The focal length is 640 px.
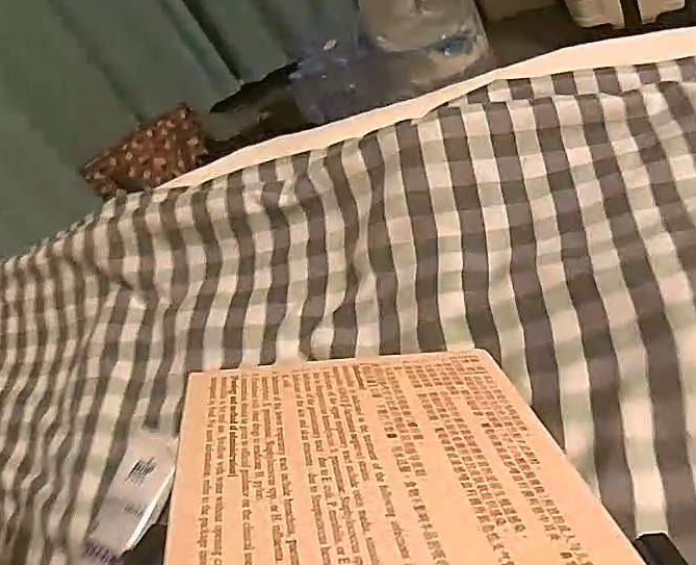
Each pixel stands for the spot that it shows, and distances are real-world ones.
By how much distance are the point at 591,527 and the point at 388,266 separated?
0.160 meters

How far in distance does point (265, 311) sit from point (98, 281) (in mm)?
115

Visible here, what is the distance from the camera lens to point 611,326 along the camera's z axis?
0.600 ft

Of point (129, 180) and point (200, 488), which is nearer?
point (200, 488)

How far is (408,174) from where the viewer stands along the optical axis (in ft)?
0.854

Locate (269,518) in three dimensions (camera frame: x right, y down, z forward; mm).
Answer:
(-13, 38, 99)

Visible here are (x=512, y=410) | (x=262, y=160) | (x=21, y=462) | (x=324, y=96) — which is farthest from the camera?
(x=324, y=96)

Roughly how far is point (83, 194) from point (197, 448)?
135.8cm

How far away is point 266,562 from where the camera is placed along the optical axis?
3.48 inches

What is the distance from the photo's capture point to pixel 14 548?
0.252m

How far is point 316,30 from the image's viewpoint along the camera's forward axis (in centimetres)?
187.2

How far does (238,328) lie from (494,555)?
0.191m

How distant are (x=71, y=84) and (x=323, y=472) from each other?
1.635 metres

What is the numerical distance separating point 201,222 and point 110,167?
1360 mm

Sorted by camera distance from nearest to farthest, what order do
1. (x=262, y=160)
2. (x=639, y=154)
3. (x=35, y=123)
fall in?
(x=639, y=154), (x=262, y=160), (x=35, y=123)

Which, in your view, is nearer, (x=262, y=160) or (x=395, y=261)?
(x=395, y=261)

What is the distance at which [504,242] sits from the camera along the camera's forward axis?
0.740 ft

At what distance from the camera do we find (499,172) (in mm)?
243

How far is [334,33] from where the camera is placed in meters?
1.512

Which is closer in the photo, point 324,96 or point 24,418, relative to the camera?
point 24,418

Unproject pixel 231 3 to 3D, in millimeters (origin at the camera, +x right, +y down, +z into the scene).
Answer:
(-365, -853, 1806)

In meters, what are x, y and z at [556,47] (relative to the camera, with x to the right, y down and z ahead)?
(0.496, -0.595, 1.455)

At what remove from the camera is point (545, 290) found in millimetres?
205
